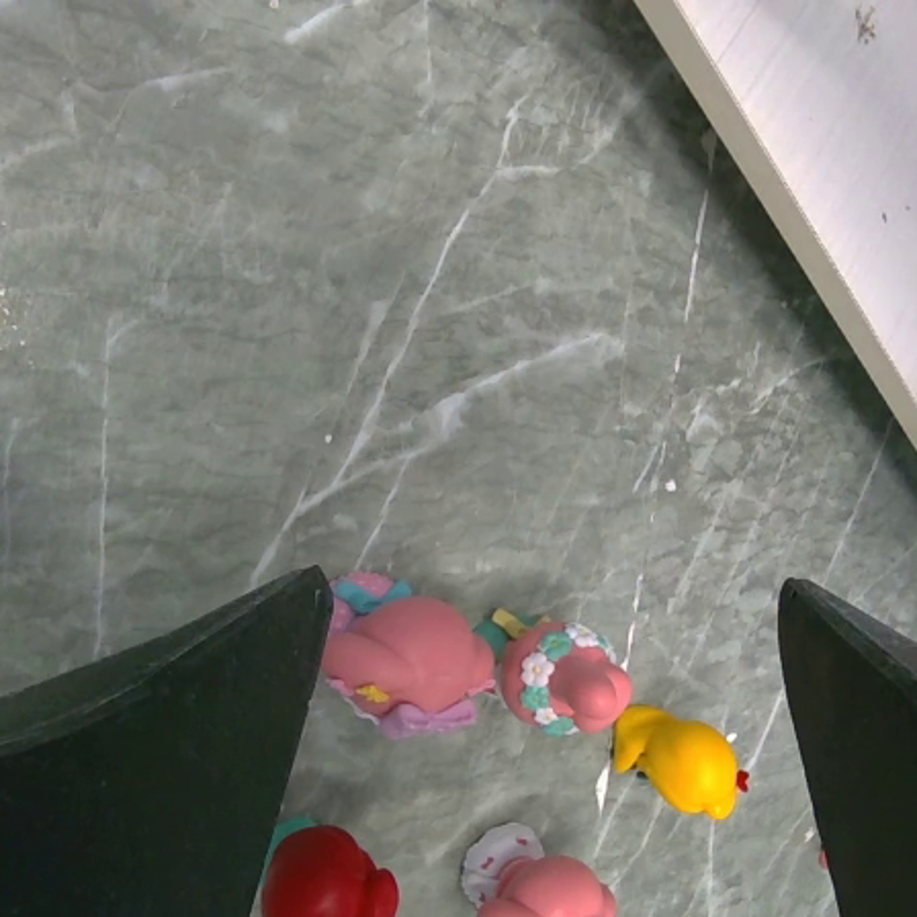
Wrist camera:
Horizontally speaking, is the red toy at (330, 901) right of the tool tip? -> No.
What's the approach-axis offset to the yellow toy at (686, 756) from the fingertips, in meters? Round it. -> 0.05 m.
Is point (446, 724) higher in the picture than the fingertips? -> No.
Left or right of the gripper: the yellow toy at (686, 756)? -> Right.
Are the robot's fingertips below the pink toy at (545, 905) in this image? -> No.
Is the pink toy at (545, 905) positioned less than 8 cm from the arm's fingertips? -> No.
